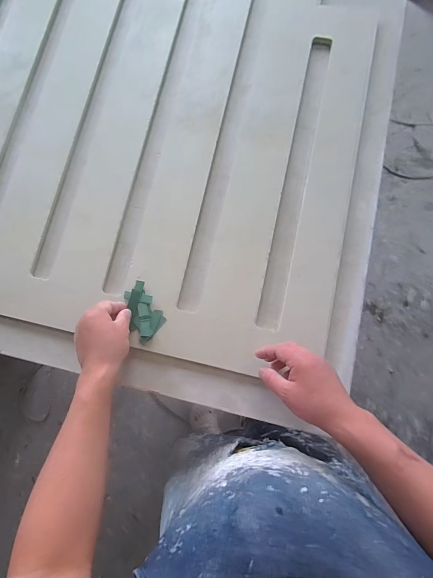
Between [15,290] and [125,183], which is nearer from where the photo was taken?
[15,290]

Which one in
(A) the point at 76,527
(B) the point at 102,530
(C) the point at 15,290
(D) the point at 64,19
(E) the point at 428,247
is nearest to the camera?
(A) the point at 76,527

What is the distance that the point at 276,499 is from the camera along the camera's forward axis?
28.9cm

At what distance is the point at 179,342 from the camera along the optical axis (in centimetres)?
52.5

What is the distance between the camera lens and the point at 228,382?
0.515m

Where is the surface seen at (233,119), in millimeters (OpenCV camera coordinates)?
(23, -323, 649)

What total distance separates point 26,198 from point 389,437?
683 millimetres

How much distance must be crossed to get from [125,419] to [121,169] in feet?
3.654

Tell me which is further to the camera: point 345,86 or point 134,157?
point 345,86

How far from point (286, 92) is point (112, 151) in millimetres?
363

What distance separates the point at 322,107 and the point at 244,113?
15.0 cm

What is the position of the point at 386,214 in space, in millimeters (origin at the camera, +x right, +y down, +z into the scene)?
(781, -336, 1655)

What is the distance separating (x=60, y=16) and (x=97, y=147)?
14.29 inches

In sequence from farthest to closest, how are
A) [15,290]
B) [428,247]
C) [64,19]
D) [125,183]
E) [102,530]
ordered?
[428,247] > [102,530] > [64,19] > [125,183] > [15,290]

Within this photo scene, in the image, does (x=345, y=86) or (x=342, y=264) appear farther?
(x=345, y=86)

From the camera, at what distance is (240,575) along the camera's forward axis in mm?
190

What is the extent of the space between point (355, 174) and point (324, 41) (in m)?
0.296

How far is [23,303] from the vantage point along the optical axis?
0.510 metres

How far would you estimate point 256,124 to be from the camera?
25.57 inches

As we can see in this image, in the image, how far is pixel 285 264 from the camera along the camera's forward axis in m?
0.584

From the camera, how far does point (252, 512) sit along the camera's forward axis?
0.826ft

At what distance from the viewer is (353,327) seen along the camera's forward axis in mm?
559

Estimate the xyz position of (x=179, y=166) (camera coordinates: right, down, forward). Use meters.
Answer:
(-0.078, -0.226, 0.608)
